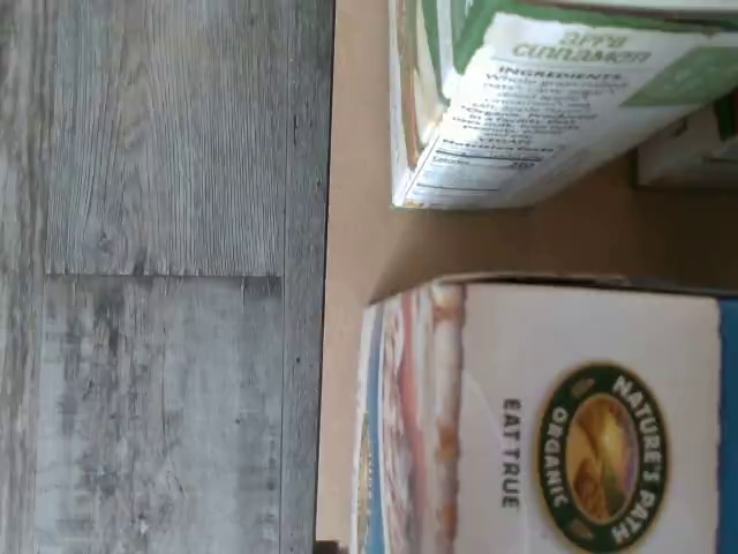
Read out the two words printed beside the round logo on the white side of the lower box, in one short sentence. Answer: The words beside the logo are "EAT TRUE".
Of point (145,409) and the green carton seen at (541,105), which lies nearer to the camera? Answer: green carton seen at (541,105)
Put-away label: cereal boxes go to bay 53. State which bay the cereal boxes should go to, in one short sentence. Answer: The cereal boxes should go to bay 53.
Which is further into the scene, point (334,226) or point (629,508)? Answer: point (334,226)
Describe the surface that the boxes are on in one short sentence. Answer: The boxes are on a plain tan surface beside a grey wood-look floor.
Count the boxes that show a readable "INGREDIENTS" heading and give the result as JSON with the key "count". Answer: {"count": 1}
